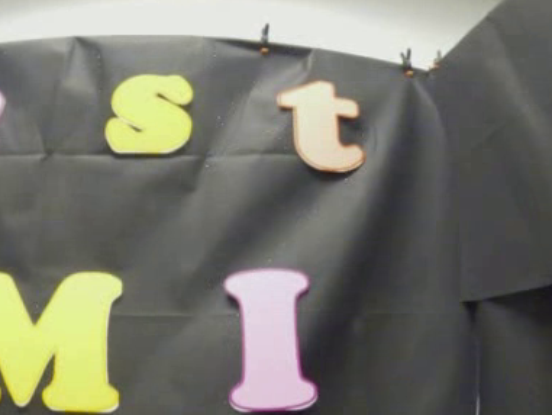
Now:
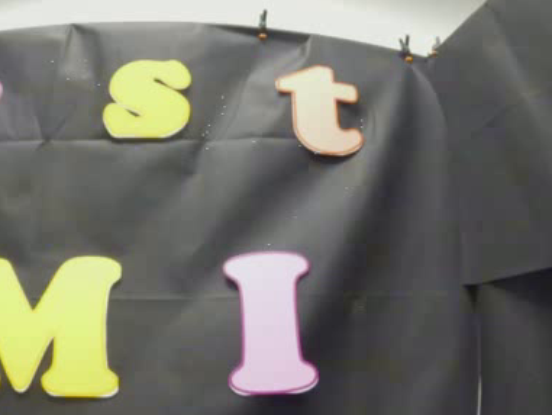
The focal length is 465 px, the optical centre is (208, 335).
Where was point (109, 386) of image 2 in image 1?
[109, 402]
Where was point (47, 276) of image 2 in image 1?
[48, 291]
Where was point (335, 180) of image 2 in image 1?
[336, 197]
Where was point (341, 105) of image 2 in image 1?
[342, 120]
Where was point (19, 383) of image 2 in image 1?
[20, 398]
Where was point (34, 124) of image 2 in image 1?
[36, 137]
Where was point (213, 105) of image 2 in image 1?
[215, 120]
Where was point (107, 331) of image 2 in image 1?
[108, 347]
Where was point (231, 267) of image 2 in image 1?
[231, 284]
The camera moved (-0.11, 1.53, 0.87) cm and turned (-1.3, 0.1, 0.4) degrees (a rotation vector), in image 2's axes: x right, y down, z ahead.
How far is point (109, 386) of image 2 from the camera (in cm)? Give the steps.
Same point in image 1: (109, 402)
Lens distortion: too large to triangulate
Estimated depth: about 87.3 cm
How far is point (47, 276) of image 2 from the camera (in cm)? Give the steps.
Same point in image 1: (48, 291)
Lens distortion: too large to triangulate
Estimated depth: about 88.9 cm
